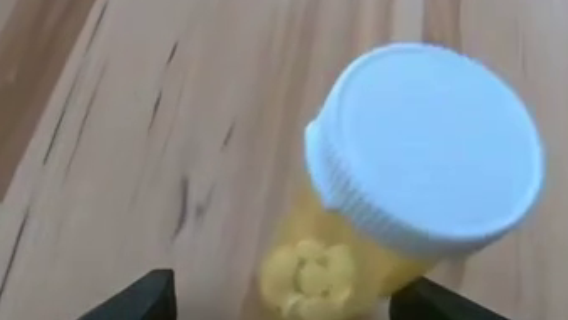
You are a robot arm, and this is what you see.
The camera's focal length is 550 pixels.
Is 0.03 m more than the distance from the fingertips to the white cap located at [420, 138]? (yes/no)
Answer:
No
